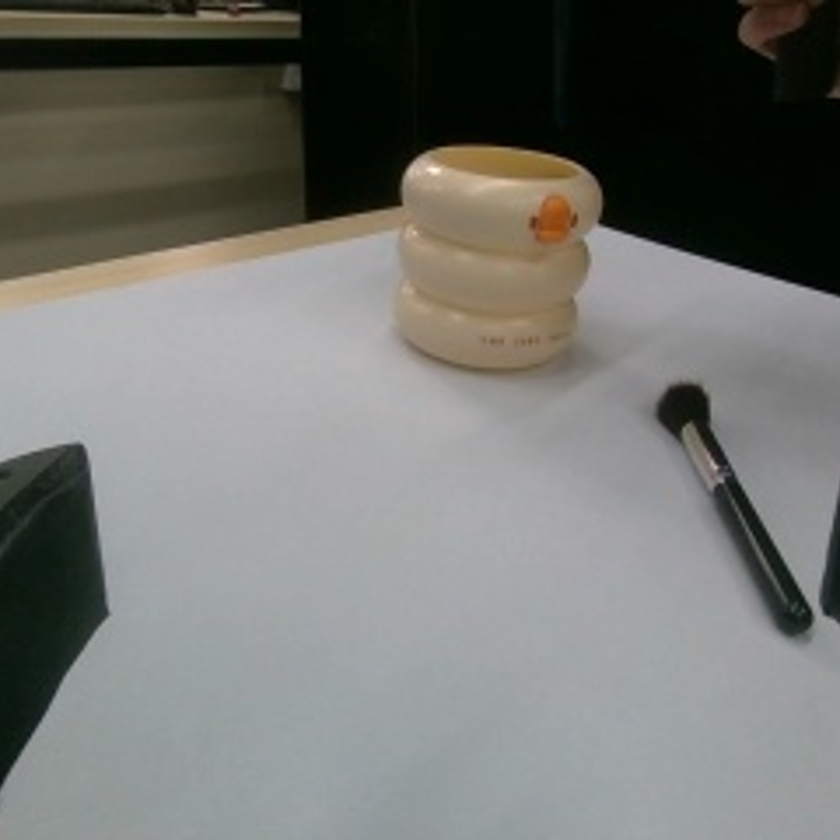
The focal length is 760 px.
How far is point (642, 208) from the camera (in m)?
1.114
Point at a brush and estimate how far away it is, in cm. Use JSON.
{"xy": [687, 400], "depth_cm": 35.2}
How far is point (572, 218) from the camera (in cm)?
35.5
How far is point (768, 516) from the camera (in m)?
0.303
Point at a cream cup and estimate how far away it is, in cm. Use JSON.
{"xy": [502, 201], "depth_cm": 34.9}
